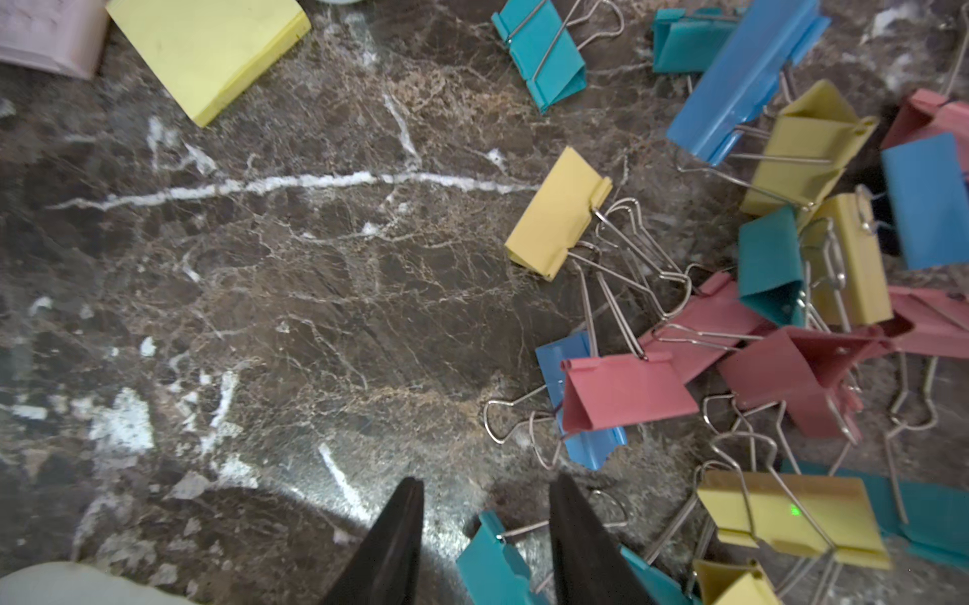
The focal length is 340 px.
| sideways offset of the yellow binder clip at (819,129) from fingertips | 11.8 centimetres right. |
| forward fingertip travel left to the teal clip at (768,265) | 6.4 centimetres. |
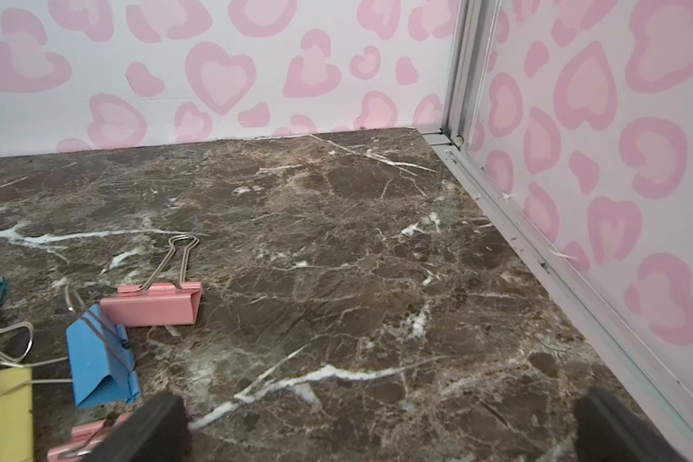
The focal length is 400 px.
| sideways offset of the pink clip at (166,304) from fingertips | 12.8 centimetres left. |
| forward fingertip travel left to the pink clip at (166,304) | 12.4 centimetres. |
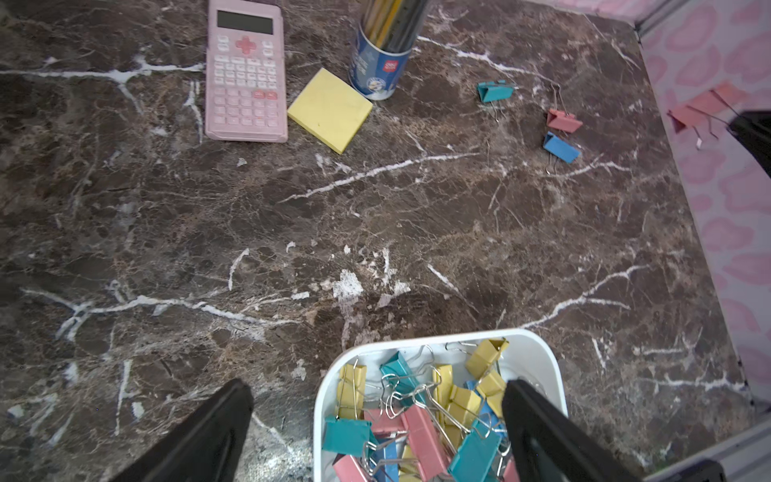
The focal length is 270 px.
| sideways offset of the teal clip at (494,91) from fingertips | 17.1 centimetres right. |
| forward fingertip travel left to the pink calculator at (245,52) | 29.8 centimetres. |
